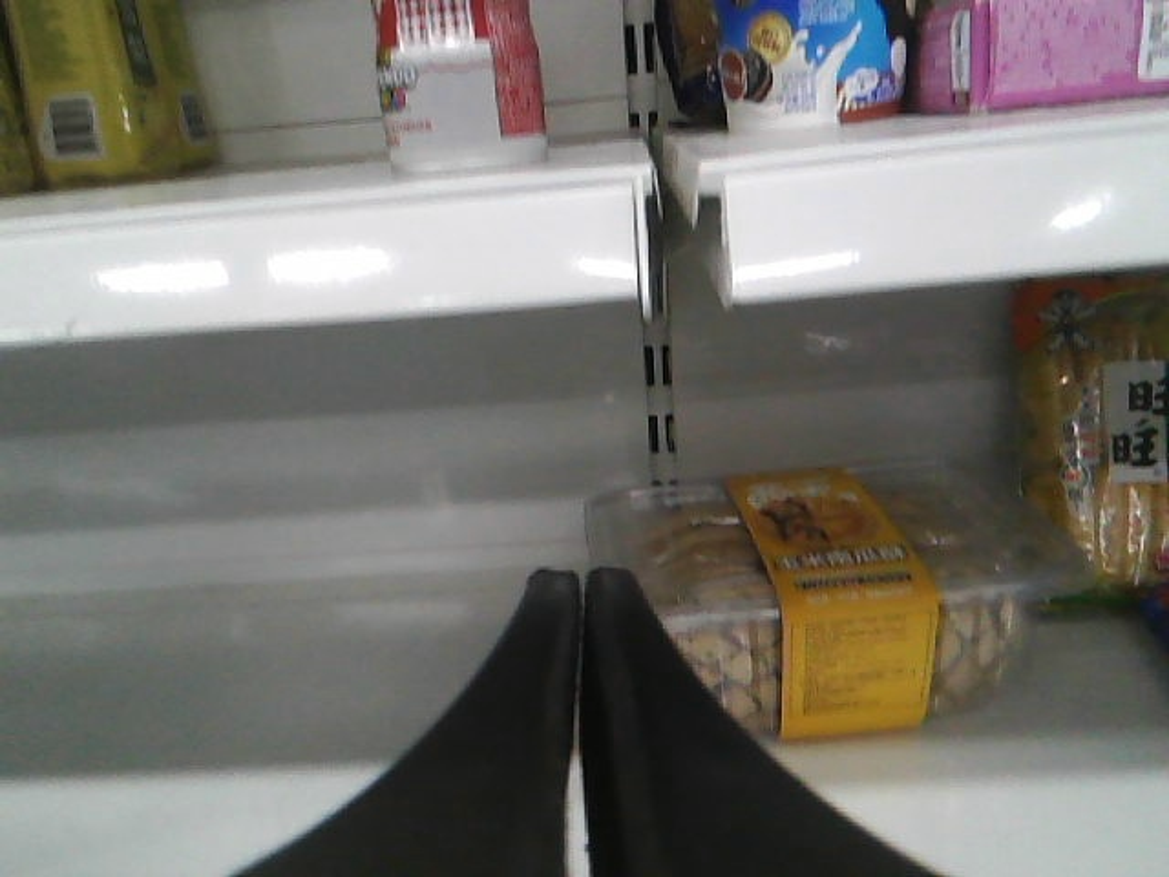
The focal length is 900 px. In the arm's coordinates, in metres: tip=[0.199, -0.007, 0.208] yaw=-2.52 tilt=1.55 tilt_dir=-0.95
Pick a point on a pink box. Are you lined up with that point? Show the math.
Pink box: pixel (989, 53)
Spot straight below the gripper: below the image
Gap right in the image: about 0.134 m
Gap up in the image: about 0.206 m
Image right, in the arm's axes = (cos(yaw), sin(yaw)) = (cos(-2.52), sin(-2.52)) = (-0.813, -0.582)
Image up, in the arm's axes = (-sin(yaw), cos(yaw)) = (0.582, -0.813)
Move = gap right * image right + gap up * image up = 0.134 * (-0.813, -0.582) + 0.206 * (0.582, -0.813) = (0.011, -0.245) m
Goal = tip + move = (0.199, -0.007) + (0.011, -0.245) = (0.210, -0.252) m
Length of the move = sqrt(0.011^2 + (-0.245)^2) = 0.245 m
Lined up (within 0.02 m)? 0.245 >= 0.02, so no
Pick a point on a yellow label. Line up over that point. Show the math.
Yellow label: pixel (853, 589)
Spot straight below the gripper: below the image
Gap right in the image: about 0.115 m
Gap up in the image: about 0.256 m
Image right, in the arm's axes = (cos(yaw), sin(yaw)) = (cos(-2.52), sin(-2.52)) = (-0.813, -0.582)
Image up, in the arm's axes = (-sin(yaw), cos(yaw)) = (0.582, -0.813)
Move = gap right * image right + gap up * image up = 0.115 * (-0.813, -0.582) + 0.256 * (0.582, -0.813) = (0.055, -0.275) m
Goal = tip + move = (0.199, -0.007) + (0.055, -0.275) = (0.254, -0.282) m
Length of the move = sqrt(0.055^2 + (-0.275)^2) = 0.280 m
Lined up already (within 0.02 m)? 0.280 >= 0.02, so no
